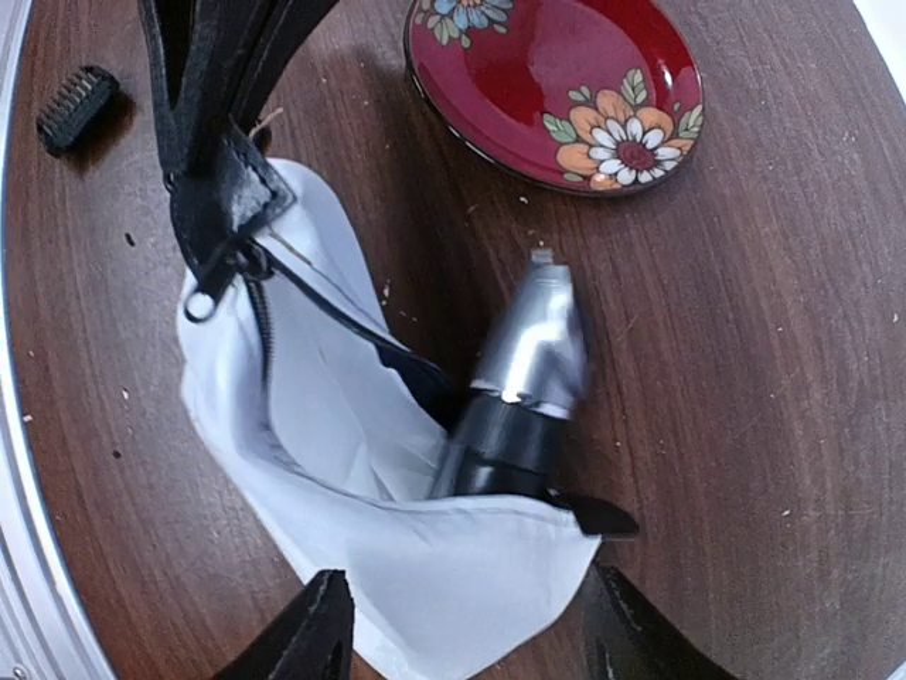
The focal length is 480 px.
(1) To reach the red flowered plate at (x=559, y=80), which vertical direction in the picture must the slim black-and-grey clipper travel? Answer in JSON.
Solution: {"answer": "up"}
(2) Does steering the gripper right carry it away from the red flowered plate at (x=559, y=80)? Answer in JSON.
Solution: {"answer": false}
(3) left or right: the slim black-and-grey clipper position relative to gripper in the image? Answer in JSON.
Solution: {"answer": "right"}
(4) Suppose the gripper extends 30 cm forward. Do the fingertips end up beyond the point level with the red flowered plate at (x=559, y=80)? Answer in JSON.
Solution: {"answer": true}
